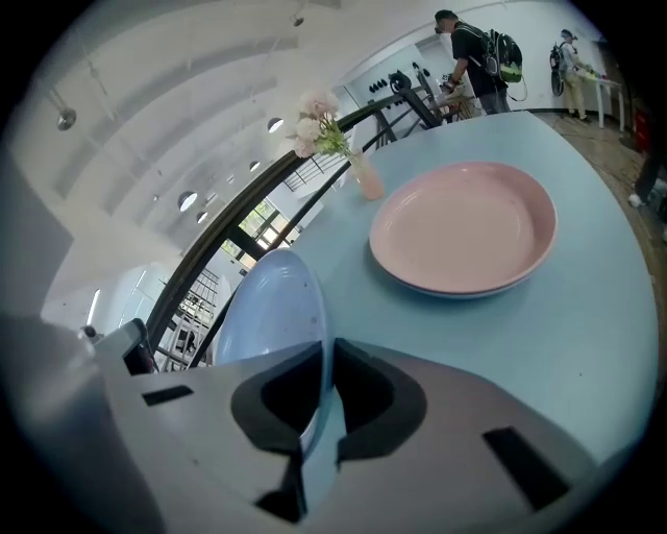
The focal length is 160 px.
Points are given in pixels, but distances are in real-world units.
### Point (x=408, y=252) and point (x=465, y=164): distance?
Approximately 7.9 in

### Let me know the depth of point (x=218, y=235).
Approximately 18.7 in

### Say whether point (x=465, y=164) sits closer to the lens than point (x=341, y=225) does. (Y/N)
Y

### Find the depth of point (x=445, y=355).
Approximately 4.7 in

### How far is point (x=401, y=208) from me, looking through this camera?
Approximately 10.3 in

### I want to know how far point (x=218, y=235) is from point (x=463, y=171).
Approximately 27.0 in

